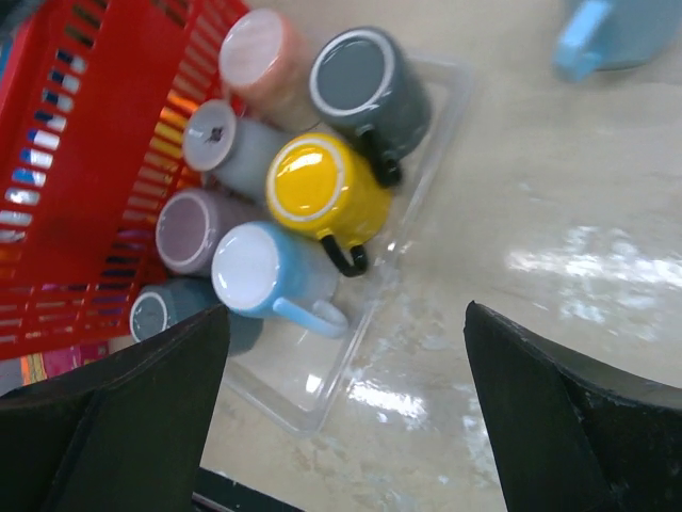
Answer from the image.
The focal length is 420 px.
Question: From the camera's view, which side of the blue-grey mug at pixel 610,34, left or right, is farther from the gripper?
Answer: right

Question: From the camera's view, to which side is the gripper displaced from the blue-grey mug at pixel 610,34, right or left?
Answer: left

